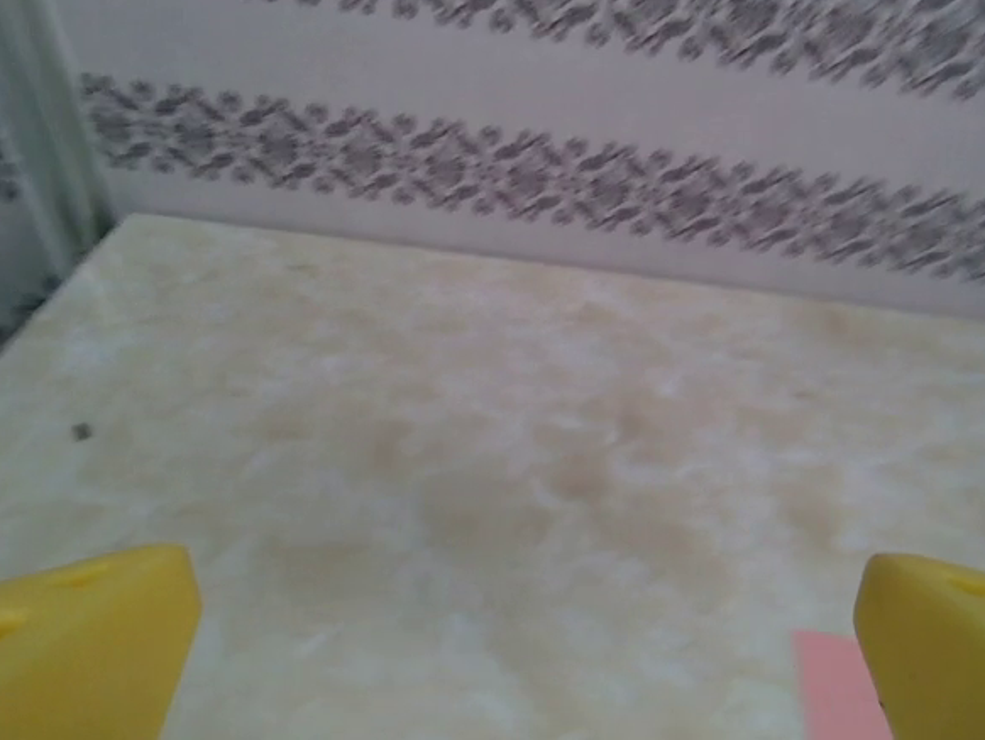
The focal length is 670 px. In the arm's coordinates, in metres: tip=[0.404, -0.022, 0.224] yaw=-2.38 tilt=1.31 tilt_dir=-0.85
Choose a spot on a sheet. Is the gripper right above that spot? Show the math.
Sheet: pixel (833, 686)
Where the gripper would land: below the picture
Gap right in the picture ≈ 0.177 m
Gap up in the picture ≈ 0.078 m
Picture right, in the arm's axes = (cos(yaw), sin(yaw)) = (cos(-2.38), sin(-2.38)) = (-0.724, -0.690)
Picture up, in the arm's axes = (-sin(yaw), cos(yaw)) = (0.690, -0.724)
Move = gap right × picture right + gap up × picture up = 0.177 × (-0.724, -0.690) + 0.078 × (0.690, -0.724) = (-0.074, -0.179) m
Goal = tip + move = (0.404, -0.022) + (-0.074, -0.179) = (0.330, -0.201) m
Length of the move = √((-0.074)² + (-0.179)²) = 0.194 m
Lined up (within 0.02 m)? 0.194 ≥ 0.02, so no
